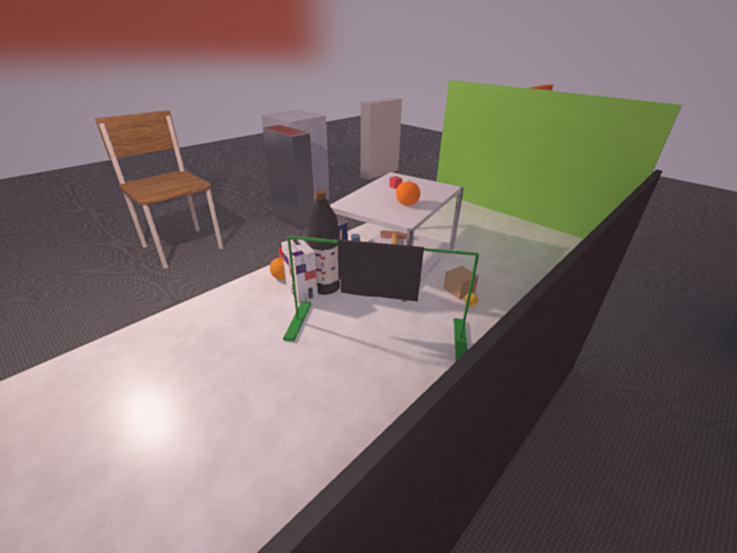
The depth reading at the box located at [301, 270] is 1043 millimetres.
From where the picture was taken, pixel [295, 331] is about 982 millimetres away.
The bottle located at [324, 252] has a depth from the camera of 1057 millimetres.
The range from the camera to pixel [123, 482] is 661 millimetres.
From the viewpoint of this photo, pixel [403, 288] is 927 millimetres away.
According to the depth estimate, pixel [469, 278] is 1112 millimetres from the camera.
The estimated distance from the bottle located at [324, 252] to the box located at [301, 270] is 83 millimetres.
